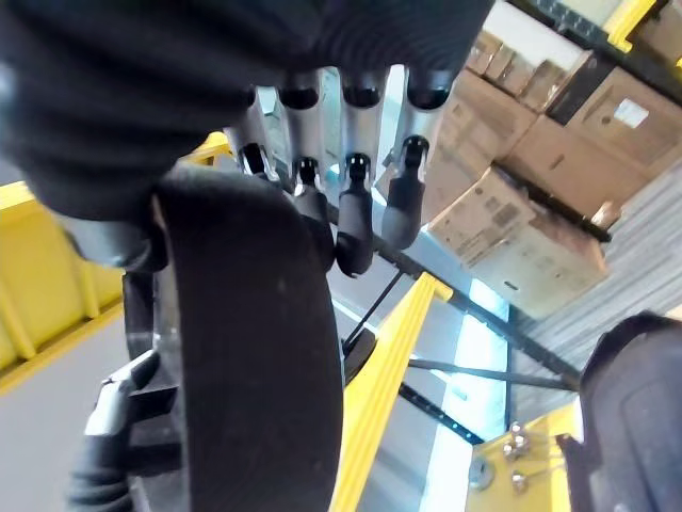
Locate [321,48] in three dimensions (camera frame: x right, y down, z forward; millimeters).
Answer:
(-1, -41, 61)

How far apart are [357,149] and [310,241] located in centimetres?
5.6

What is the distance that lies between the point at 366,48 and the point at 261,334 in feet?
0.213

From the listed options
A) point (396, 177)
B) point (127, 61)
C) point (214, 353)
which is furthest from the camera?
point (396, 177)

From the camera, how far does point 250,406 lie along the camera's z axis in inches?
3.20

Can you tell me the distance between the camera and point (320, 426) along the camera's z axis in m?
0.092

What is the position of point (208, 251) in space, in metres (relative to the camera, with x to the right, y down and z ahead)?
(-0.027, -0.005, 0.077)

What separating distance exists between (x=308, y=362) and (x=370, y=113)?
0.273ft

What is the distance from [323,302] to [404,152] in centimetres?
7.1

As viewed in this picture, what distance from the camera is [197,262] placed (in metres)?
0.076

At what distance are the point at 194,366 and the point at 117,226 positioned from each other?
0.034 meters

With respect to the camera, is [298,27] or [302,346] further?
[302,346]

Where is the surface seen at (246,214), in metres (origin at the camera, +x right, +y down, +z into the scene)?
(-0.019, -0.014, 0.082)

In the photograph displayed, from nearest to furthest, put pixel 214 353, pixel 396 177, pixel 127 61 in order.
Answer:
pixel 127 61 → pixel 214 353 → pixel 396 177

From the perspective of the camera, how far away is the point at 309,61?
0.062 metres

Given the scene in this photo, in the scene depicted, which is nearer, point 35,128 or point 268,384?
point 35,128

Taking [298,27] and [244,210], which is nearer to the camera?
[298,27]

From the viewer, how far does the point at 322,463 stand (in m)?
0.094

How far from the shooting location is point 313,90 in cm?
11.1

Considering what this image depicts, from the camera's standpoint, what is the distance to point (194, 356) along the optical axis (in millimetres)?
75

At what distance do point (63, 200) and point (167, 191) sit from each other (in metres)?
0.020

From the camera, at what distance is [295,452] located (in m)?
0.088

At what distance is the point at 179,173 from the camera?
0.266 ft
